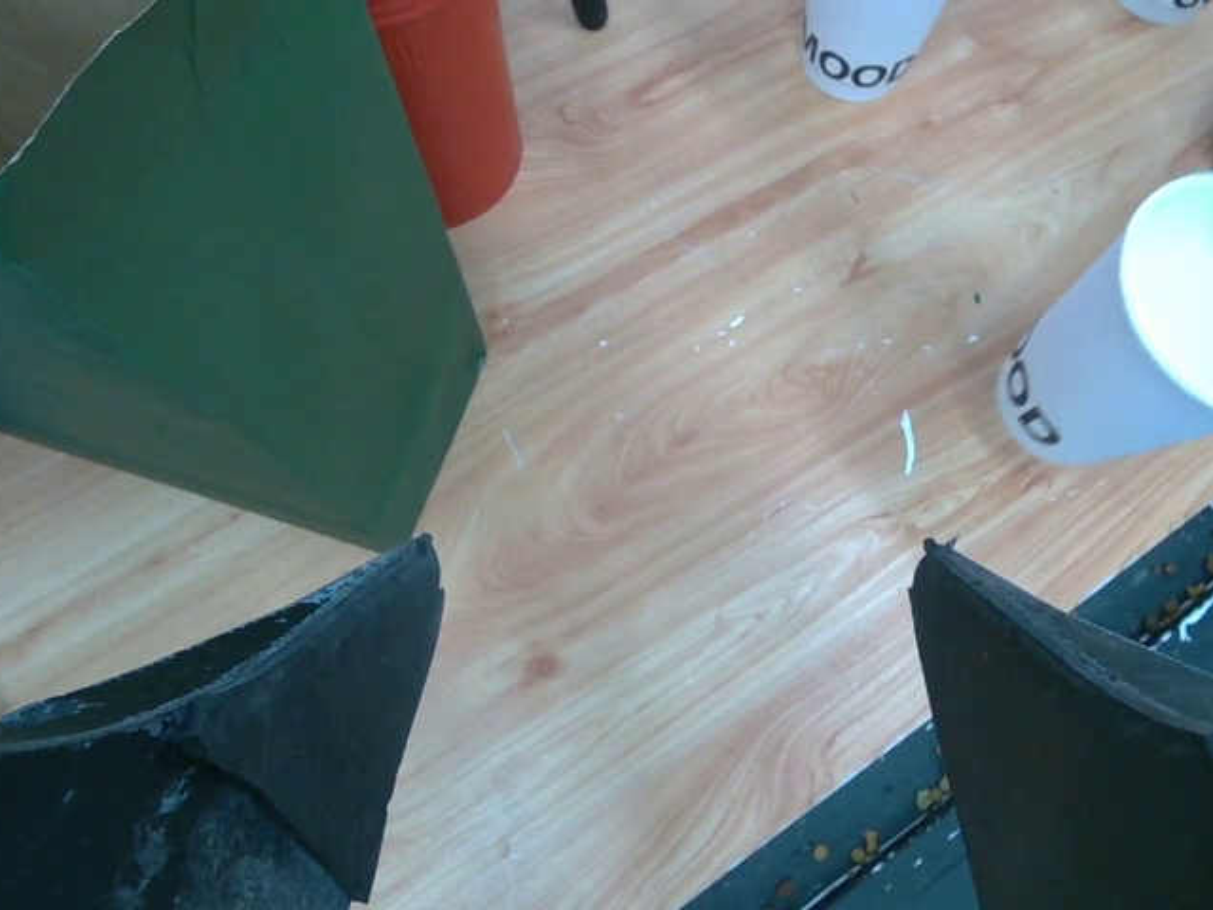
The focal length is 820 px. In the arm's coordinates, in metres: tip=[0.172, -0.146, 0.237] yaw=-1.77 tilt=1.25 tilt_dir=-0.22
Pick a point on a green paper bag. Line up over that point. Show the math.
Green paper bag: pixel (163, 279)
Where the gripper would land: (647, 681)
Offset right in the image ~ -0.107 m
Offset up in the image ~ 0.058 m
Image right, in the arm's axes = (cos(yaw), sin(yaw)) = (cos(-1.77), sin(-1.77)) = (-0.198, -0.980)
Image up, in the arm's axes = (-sin(yaw), cos(yaw)) = (0.980, -0.198)
Move = offset right * image right + offset up * image up = -0.107 * (-0.198, -0.980) + 0.058 * (0.980, -0.198) = (0.078, 0.093) m
Target = tip + move = (0.172, -0.146) + (0.078, 0.093) = (0.250, -0.053) m
Length of the move = sqrt(0.078**2 + 0.093**2) = 0.121 m
Lined up already (within 0.02 m)? 0.121 >= 0.02, so no
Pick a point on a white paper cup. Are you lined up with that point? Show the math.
White paper cup: pixel (1208, 336)
Where the gripper would land: (647, 681)
Offset right in the image ~ 0.185 m
Offset up in the image ~ 0.102 m
Image right, in the arm's axes = (cos(yaw), sin(yaw)) = (cos(-1.77), sin(-1.77)) = (-0.198, -0.980)
Image up, in the arm's axes = (-sin(yaw), cos(yaw)) = (0.980, -0.198)
Move = offset right * image right + offset up * image up = 0.185 * (-0.198, -0.980) + 0.102 * (0.980, -0.198) = (0.063, -0.201) m
Target = tip + move = (0.172, -0.146) + (0.063, -0.201) = (0.235, -0.347) m
Length of the move = sqrt(0.063**2 + (-0.201)**2) = 0.211 m
Lined up (within 0.02 m)? 0.211 >= 0.02, so no
